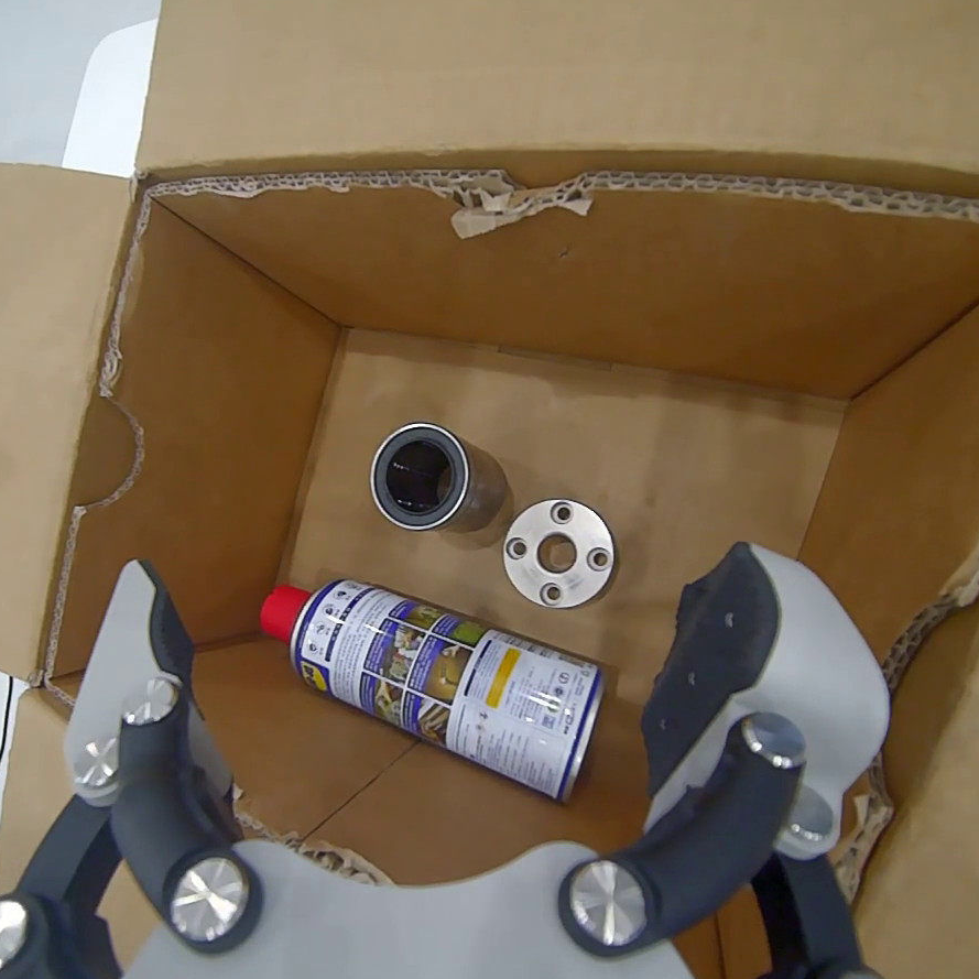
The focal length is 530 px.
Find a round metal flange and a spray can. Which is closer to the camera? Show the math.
Round metal flange: pixel (556, 552), depth: about 28.1 cm
Spray can: pixel (502, 702), depth: about 23.9 cm
Depths: 23.9 < 28.1
Answer: spray can
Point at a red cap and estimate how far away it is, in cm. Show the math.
Pixel: (282, 605)
Edge pixels: (269, 636), (294, 586)
Size in the image = sqrt((294 - 269)^2 + (636 - 586)^2) = 56 px
True size: about 3.1 cm
Distance = focal length * true size / size in the image = 530 * 3.1 / 56 = 29.3 cm
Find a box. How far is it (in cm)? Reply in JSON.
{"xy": [772, 261], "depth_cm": 14.6}
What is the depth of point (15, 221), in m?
0.22
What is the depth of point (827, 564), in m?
0.20
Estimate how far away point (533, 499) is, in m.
0.30
